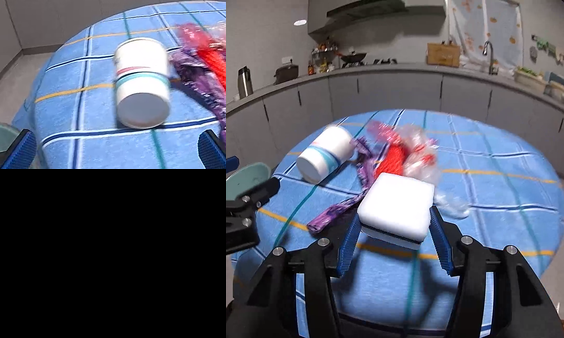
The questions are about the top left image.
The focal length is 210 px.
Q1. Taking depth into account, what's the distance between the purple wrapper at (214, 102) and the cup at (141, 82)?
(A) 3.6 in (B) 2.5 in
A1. A

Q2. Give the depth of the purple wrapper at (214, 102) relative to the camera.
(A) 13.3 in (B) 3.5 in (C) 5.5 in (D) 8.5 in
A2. D

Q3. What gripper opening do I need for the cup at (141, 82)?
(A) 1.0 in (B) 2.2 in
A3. B

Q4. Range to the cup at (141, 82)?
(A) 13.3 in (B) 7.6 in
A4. B

